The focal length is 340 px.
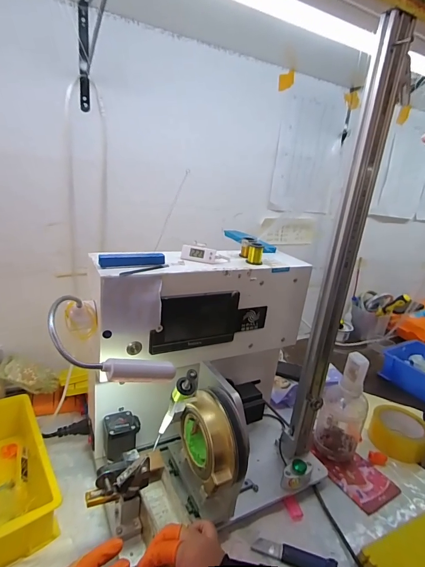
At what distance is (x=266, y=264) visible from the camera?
0.540 metres

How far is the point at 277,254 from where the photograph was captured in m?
0.606

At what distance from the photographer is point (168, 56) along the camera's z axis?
64.9 cm

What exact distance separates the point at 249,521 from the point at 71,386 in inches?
14.89

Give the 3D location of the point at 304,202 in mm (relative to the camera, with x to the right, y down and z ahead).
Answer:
(241, -212, 884)

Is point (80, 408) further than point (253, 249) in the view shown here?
Yes

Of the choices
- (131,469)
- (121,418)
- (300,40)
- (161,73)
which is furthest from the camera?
(300,40)

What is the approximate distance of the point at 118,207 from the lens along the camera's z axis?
69.0 centimetres

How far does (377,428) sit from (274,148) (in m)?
0.649

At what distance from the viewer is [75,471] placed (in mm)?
544

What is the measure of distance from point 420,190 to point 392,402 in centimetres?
69.6

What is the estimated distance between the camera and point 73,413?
66.7 centimetres

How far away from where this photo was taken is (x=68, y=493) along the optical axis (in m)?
0.508

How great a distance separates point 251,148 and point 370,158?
39.7cm

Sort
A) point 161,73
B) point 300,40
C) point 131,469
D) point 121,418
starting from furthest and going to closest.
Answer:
point 300,40 > point 161,73 > point 121,418 > point 131,469

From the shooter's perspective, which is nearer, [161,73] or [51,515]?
[51,515]

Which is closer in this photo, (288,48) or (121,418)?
(121,418)

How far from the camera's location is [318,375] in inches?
21.26

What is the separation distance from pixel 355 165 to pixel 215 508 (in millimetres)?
499

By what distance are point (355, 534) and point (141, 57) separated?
85.8 centimetres

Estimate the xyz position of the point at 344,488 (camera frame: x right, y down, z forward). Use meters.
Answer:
(0.219, 0.338, 0.559)

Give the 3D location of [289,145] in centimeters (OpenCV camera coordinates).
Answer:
(18.6, -33.5, 82.0)

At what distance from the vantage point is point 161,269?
456 millimetres
